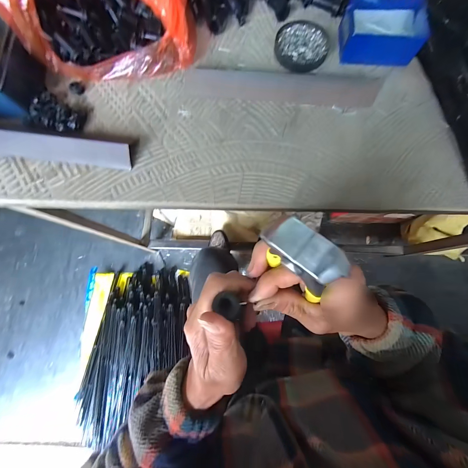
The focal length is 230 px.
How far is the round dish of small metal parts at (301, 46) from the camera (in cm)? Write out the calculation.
Edge pixels: (274, 46), (330, 46)
Physical size ≈ 9.1 cm
Apparent size = 330 - 274 = 56 px
Distance from the camera = focal length × physical size / apparent size = 230 × 9.1 / 56 = 37.4 cm
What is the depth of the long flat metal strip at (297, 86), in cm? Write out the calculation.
Edge pixels: (185, 82), (378, 93)
Physical size ≈ 30.3 cm
Apparent size = √((378 - 185)² + (93 - 82)²) = 193 px
Distance from the camera = focal length × physical size / apparent size = 230 × 30.3 / 193 = 36.1 cm
